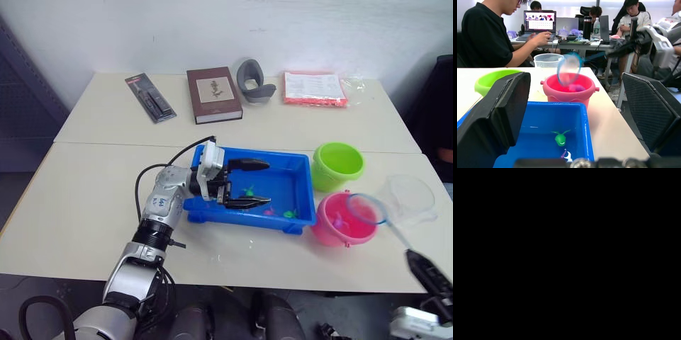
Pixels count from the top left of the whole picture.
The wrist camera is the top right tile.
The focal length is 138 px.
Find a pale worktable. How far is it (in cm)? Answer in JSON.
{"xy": [611, 126], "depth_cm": 32.7}
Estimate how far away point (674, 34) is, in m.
0.274
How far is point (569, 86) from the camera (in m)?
0.348
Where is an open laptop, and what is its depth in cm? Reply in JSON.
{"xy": [540, 21], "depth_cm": 144.6}
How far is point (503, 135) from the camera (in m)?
0.063
